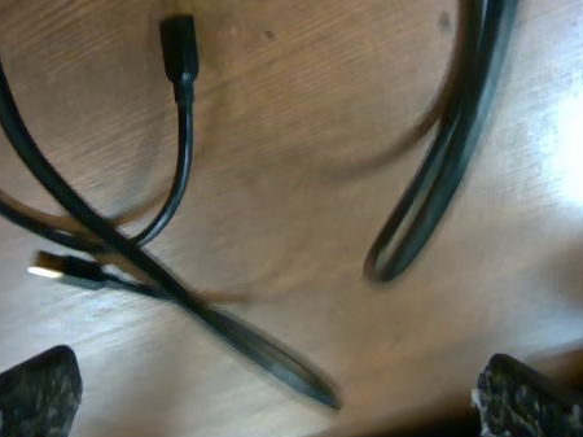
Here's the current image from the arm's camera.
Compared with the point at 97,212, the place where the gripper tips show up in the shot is lower.
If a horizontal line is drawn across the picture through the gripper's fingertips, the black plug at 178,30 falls above it.
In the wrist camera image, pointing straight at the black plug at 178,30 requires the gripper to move up.
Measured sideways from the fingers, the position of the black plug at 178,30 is 0.04m left.
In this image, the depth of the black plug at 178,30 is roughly 0.15m.
